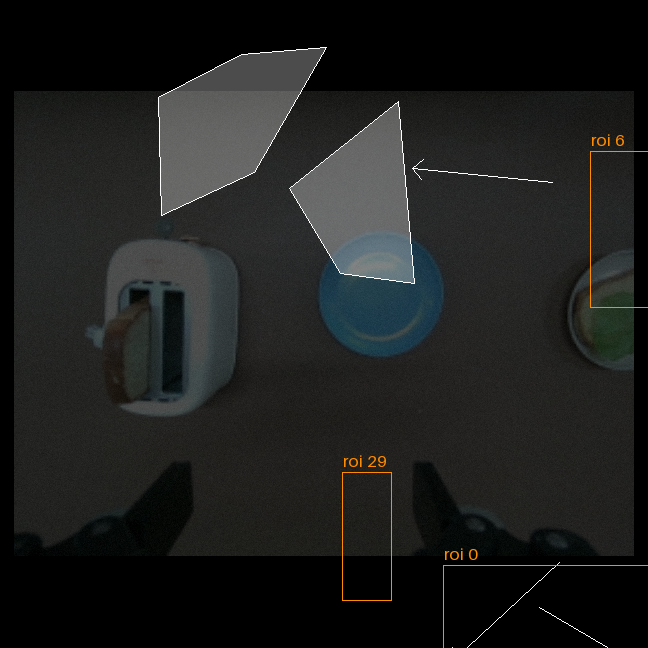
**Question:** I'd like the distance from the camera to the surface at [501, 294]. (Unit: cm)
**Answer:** Approx. 62.6cm.

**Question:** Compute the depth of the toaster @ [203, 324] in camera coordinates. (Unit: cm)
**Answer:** Approx. 46.3cm.

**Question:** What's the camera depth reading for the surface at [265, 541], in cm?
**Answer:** Approx. 66.7cm.

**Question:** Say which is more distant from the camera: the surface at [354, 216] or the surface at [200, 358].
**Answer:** The surface at [354, 216].

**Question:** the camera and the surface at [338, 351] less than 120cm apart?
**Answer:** Yes.

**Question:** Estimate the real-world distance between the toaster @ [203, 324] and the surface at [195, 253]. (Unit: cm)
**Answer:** Approx. 8.8cm.

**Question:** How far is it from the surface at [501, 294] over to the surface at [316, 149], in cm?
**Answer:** Approx. 38.5cm.

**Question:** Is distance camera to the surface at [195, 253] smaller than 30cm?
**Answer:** No.

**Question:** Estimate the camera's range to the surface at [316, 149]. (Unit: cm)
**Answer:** Approx. 59.2cm.

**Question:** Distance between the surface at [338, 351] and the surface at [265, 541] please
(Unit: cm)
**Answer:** Approx. 37.0cm.

